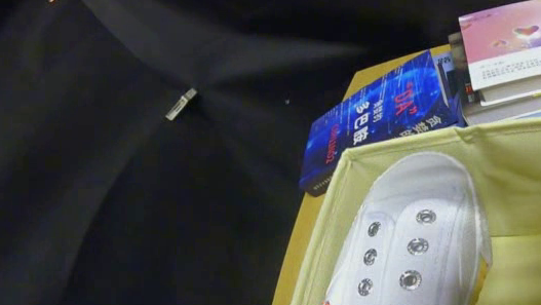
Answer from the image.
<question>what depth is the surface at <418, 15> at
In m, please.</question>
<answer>0.610m</answer>
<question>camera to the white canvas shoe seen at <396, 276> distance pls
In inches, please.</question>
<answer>4.9in</answer>
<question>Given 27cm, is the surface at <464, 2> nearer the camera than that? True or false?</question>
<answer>False</answer>
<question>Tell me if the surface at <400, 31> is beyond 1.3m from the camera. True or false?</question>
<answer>False</answer>
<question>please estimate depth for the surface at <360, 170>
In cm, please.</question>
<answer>26.7cm</answer>
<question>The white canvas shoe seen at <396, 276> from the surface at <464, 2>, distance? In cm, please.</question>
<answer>65.1cm</answer>
